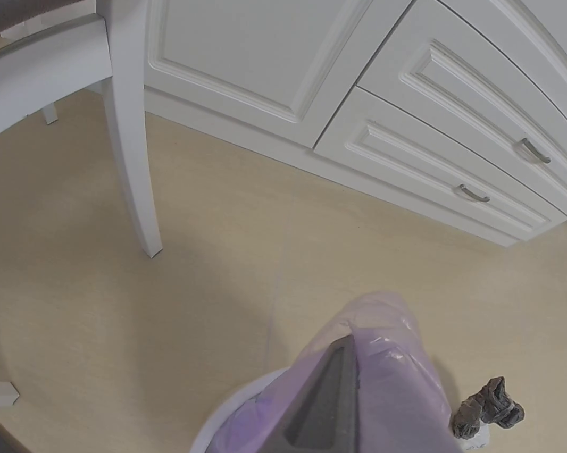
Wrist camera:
> distance camera point (463, 147)
I need it in centimeters. A rough figure will do.
45 centimetres
> distance camera point (483, 317)
I need it in centimeters. A rough figure will do.
61 centimetres
> distance camera point (302, 171)
I need it in centimeters. A rough figure will do.
64 centimetres
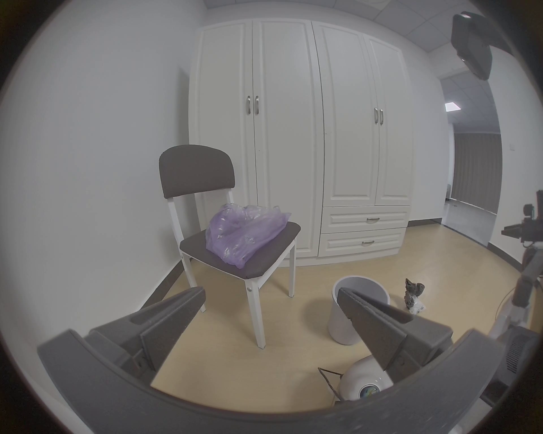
> distance camera point (330, 184)
I need it in centimeters. A rough figure will do.
84 centimetres
> distance camera point (261, 140)
I need it in centimeters. A rough figure will do.
76 centimetres
> distance camera point (231, 130)
I need it in centimeters. A rough figure will do.
73 centimetres
